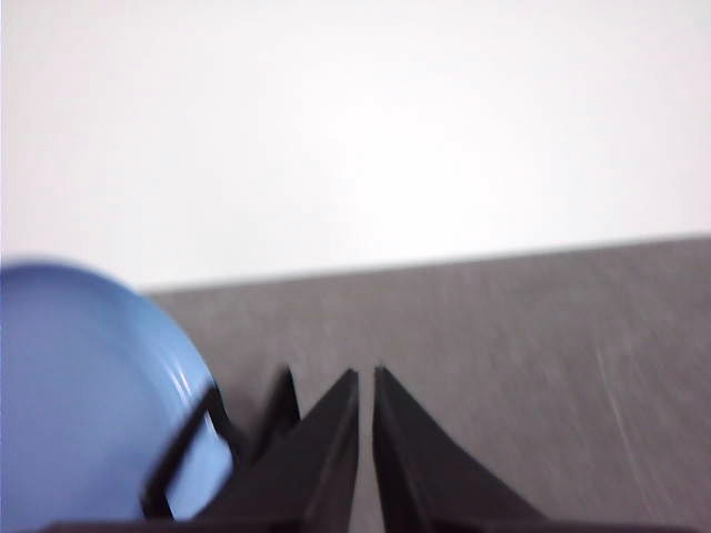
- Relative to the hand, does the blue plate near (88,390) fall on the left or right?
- Left
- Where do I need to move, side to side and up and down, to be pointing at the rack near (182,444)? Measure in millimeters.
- 106 mm to the left / 131 mm down
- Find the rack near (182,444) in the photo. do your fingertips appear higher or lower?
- Higher
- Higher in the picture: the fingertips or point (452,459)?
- The fingertips
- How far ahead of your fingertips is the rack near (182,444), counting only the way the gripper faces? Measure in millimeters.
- ~131 mm
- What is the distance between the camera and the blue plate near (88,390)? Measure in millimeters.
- ~330 mm
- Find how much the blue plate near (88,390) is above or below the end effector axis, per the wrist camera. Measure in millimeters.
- 124 mm down
